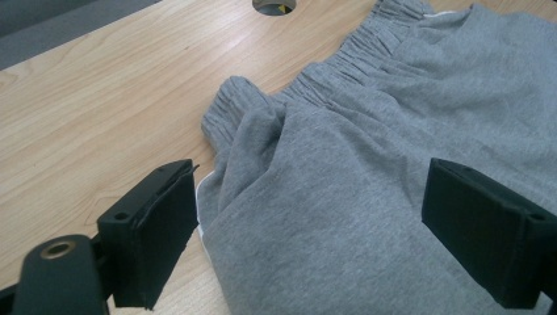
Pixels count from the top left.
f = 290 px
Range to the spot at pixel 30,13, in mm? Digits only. 1220
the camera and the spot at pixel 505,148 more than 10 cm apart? Yes
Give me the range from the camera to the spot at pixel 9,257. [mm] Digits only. 179
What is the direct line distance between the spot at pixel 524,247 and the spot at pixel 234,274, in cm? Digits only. 12.8
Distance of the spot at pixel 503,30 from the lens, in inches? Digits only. 10.4
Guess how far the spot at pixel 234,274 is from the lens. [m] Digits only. 0.153
